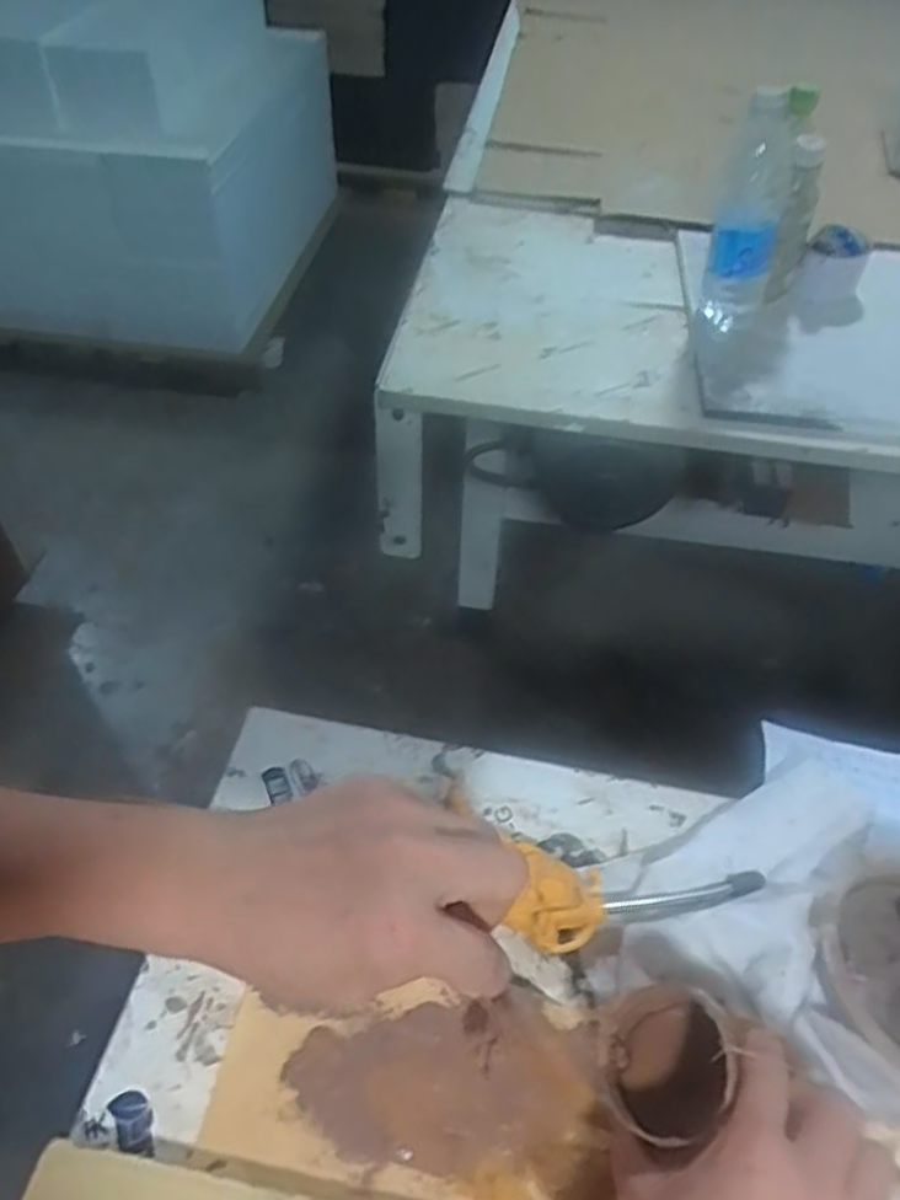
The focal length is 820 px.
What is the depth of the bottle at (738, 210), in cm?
81.6
